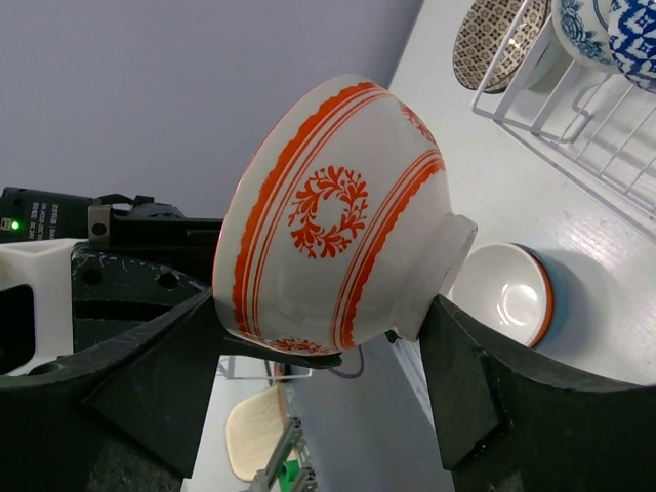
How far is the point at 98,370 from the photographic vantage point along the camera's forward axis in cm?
7.2

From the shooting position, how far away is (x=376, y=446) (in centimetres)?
67.1

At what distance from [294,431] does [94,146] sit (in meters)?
0.751

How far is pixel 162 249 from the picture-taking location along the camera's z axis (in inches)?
7.56

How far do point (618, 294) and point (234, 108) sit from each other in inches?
25.45

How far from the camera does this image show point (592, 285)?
1.239 ft

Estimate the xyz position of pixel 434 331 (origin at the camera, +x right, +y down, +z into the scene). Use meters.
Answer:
(0.030, 0.027, 0.124)

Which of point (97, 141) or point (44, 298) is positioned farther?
point (97, 141)

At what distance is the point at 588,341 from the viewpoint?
0.376 m

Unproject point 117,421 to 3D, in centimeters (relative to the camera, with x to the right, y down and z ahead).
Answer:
(-4.1, 3.4, 7.5)

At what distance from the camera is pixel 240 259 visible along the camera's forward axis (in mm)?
117

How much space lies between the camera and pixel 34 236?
0.229 m

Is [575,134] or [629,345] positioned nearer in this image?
[629,345]

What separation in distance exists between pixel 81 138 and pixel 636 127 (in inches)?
30.87

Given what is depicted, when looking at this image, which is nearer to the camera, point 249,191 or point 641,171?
point 249,191

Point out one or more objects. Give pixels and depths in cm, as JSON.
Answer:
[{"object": "blue bowl", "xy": [636, 36], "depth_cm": 24.5}, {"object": "grey bowl", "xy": [490, 41], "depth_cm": 46.1}]

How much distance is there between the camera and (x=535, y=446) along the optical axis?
0.061 m

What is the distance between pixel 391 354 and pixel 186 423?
57.8 centimetres
